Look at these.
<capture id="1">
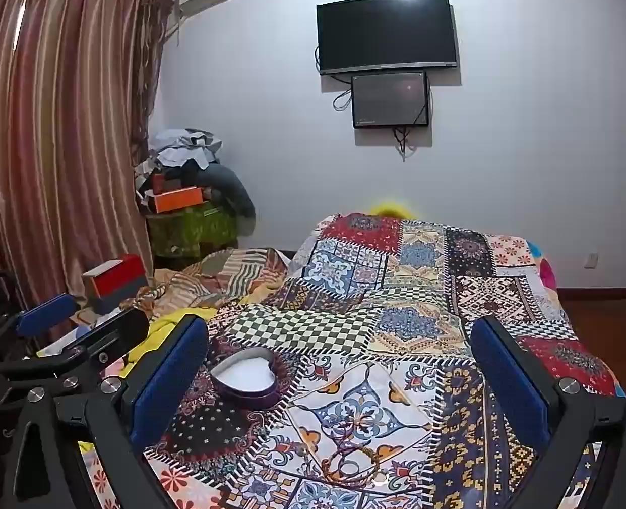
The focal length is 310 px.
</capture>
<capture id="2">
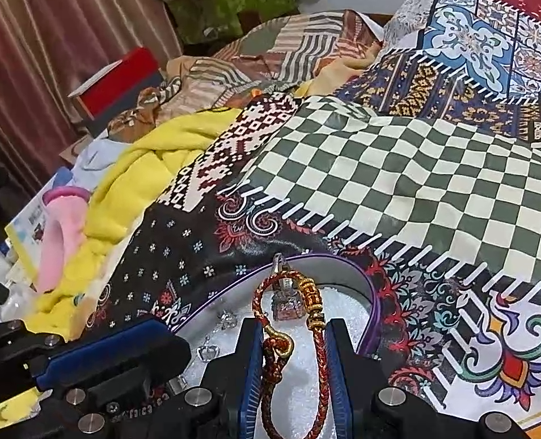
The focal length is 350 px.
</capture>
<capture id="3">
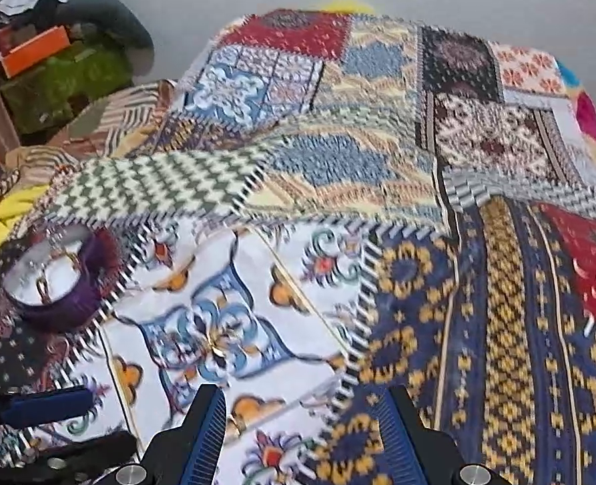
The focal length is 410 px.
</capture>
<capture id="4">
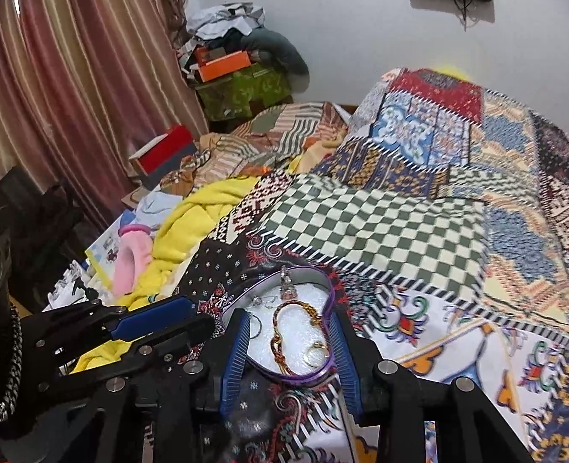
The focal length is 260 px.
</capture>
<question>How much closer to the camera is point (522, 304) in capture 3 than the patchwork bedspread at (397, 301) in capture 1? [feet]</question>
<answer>1.4</answer>
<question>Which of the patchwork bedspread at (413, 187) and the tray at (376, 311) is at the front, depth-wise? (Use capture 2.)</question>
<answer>tray</answer>
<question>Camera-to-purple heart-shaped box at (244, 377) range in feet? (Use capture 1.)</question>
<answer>1.4</answer>
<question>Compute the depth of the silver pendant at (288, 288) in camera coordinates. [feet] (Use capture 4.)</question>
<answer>0.7</answer>
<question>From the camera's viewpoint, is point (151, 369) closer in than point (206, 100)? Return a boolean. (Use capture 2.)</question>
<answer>True</answer>
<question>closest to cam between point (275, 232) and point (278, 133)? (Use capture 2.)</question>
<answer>point (275, 232)</answer>
